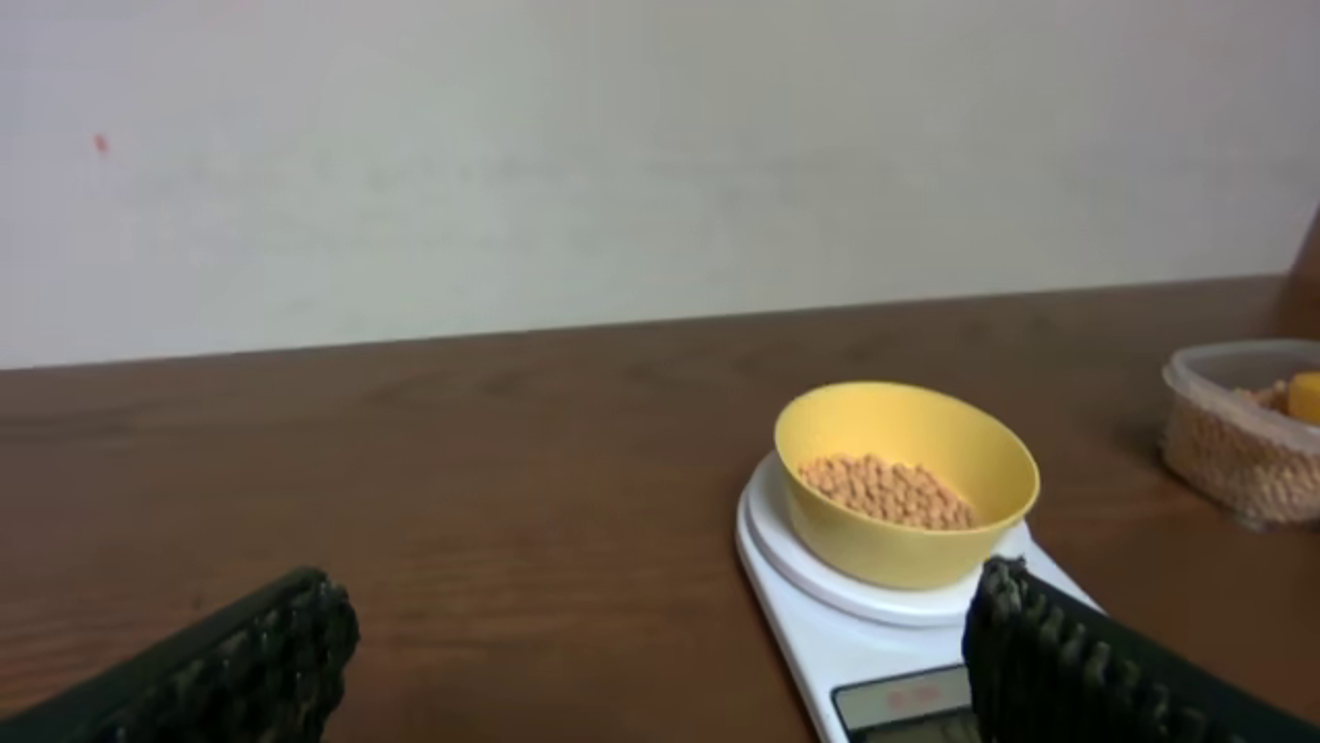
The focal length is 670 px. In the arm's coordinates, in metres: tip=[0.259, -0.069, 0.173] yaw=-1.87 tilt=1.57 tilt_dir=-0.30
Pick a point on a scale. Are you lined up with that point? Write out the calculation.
Scale: pixel (811, 589)
Spot straight below the gripper: below the picture
Error right in the picture ≈ 0.073 m
Error up in the picture ≈ 0.159 m
Picture right, in the arm's axes = (cos(yaw), sin(yaw)) = (cos(-1.87), sin(-1.87)) = (-0.295, -0.956)
Picture up, in the arm's axes = (-sin(yaw), cos(yaw)) = (0.956, -0.295)
Move = error right * picture right + error up * picture up = 0.073 * (-0.295, -0.956) + 0.159 * (0.956, -0.295) = (0.130, -0.117) m
Goal = tip + move = (0.259, -0.069) + (0.130, -0.117) = (0.389, -0.186) m
Distance to move = sqrt(0.130^2 + (-0.117)^2) = 0.175 m
Lined up (within 0.02 m)? 0.175 >= 0.02, so no
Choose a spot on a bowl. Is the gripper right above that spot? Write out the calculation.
Bowl: pixel (906, 541)
Spot straight below the gripper: below the picture
Error right in the picture ≈ 0.101 m
Error up in the picture ≈ 0.140 m
Picture right, in the arm's axes = (cos(yaw), sin(yaw)) = (cos(-1.87), sin(-1.87)) = (-0.295, -0.956)
Picture up, in the arm's axes = (-sin(yaw), cos(yaw)) = (0.956, -0.295)
Move = error right * picture right + error up * picture up = 0.101 * (-0.295, -0.956) + 0.140 * (0.956, -0.295) = (0.104, -0.138) m
Goal = tip + move = (0.259, -0.069) + (0.104, -0.138) = (0.363, -0.207) m
Distance to move = sqrt(0.104^2 + (-0.138)^2) = 0.173 m
Lined up (within 0.02 m)? 0.173 >= 0.02, so no
